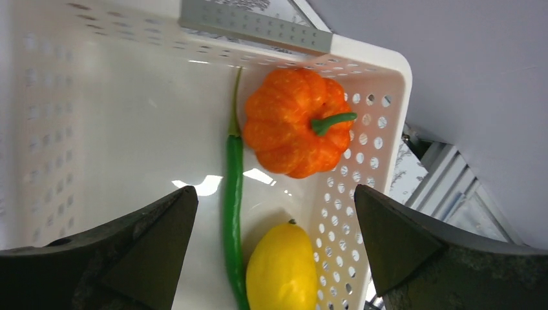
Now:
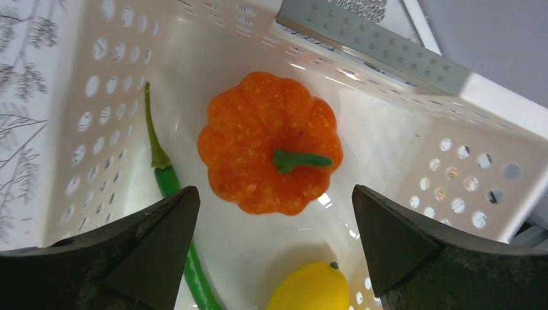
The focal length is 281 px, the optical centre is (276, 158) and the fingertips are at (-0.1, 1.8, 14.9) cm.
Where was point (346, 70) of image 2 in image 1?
[248, 55]
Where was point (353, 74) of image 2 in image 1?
[255, 58]
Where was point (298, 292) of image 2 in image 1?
[269, 251]
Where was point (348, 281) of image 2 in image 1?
[307, 232]
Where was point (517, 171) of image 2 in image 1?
[389, 99]
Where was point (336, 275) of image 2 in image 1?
[296, 229]
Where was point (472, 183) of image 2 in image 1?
[367, 119]
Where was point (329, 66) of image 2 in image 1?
[235, 56]
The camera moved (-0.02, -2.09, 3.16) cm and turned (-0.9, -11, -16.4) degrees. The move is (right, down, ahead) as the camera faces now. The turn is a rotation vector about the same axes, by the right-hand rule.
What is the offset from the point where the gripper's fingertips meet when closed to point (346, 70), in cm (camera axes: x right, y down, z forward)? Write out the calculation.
Same point in image 1: (248, 55)
Lens distortion: small
Corrected for the turn = (248, 55) rotated by (0.9, 11, 16.4) degrees = (333, 53)
Disparity in y = 53 - 70 = -17 px
Pixels from centre = 53 - 158 = -105 px
Depth = (focal length · move down - pixels from centre · move ahead) / disparity = (281 · (-2.09) - (-105) · 3.16) / (-17) = (-587.29 - (-331.8)) / (-17) = -255.49 / (-17) = 15.0 cm
Right of the camera = (x - centre x) · depth / focal length = (346 - 276) · 15.0 / 281 = 3.7 cm
Down from the camera = (y - centre y) · depth / focal length = (70 - 158) · 15.0 / 281 = -4.7 cm
Offset = (right, down, depth) - fingertips = (3.7, -4.7, 15.0) - (-0.1, 1.8, 14.9) = (3.8, -6.5, 0.1) cm
If I closed now, would that point be between the fingertips? no
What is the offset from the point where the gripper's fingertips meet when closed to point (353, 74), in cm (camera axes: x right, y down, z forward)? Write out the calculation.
Same point in image 1: (255, 58)
Lens distortion: small
Corrected for the turn = (255, 58) rotated by (0.9, 11, 16.4) degrees = (339, 57)
Disparity in y = 57 - 74 = -17 px
Pixels from centre = 57 - 158 = -101 px
Depth = (focal length · move down - pixels from centre · move ahead) / disparity = (281 · (-2.09) - (-101) · 3.16) / (-17) = (-587.29 - (-319.16)) / (-17) = -268.13 / (-17) = 15.8 cm
Right of the camera = (x - centre x) · depth / focal length = (353 - 276) · 15.8 / 281 = 4.3 cm
Down from the camera = (y - centre y) · depth / focal length = (74 - 158) · 15.8 / 281 = -4.7 cm
Offset = (right, down, depth) - fingertips = (4.3, -4.7, 15.8) - (-0.1, 1.8, 14.9) = (4.4, -6.5, 0.9) cm
If I closed now, would that point be between the fingertips? no
